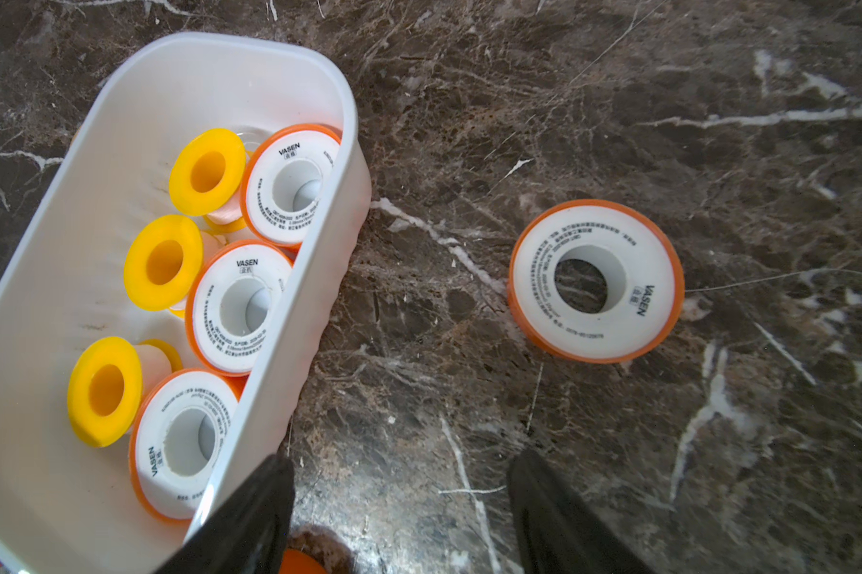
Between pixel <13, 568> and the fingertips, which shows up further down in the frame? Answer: Pixel <13, 568> is further down in the frame.
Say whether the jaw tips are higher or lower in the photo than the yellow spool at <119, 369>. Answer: In the photo, the jaw tips appear lower than the yellow spool at <119, 369>.
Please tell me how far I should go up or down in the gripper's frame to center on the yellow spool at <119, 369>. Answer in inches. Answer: For the arm to point straight at the yellow spool at <119, 369>, its up/down shift in the gripper's own frame is 1.7in down.
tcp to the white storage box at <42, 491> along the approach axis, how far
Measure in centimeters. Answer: 3.7cm ahead.
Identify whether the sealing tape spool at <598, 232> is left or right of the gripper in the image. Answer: Right, judging by the image.
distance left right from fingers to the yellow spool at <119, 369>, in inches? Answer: For the yellow spool at <119, 369>: 6.8in to the left.
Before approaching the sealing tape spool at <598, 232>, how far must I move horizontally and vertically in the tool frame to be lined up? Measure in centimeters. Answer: To line the gripper up with the sealing tape spool at <598, 232> in its own frame, it should move 9.3cm to the right and 4.1cm up.
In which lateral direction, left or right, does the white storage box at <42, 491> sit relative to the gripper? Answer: I'm going with left.
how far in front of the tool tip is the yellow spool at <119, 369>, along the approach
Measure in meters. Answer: Looks like 0.090m.
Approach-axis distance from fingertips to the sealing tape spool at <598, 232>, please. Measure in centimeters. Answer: Around 8.5cm forward.
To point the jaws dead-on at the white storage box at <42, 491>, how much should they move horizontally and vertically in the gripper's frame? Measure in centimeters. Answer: The sideways and vertical offset from the gripper's axis to the white storage box at <42, 491> is 18.0cm to the left and 7.1cm down.
